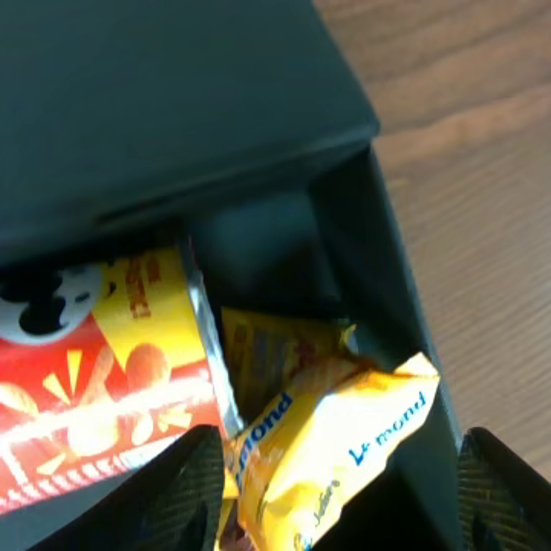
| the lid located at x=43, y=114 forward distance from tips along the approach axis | 2.3 inches |
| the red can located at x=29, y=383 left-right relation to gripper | Left |
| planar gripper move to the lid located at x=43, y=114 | Left: 2.9 inches, up: 2.1 inches |
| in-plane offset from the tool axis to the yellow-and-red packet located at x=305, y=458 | Left: 0.3 inches, down: 1.3 inches |
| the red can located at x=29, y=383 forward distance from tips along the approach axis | 1.2 inches |
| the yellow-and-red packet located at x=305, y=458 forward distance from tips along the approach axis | 1.2 inches |
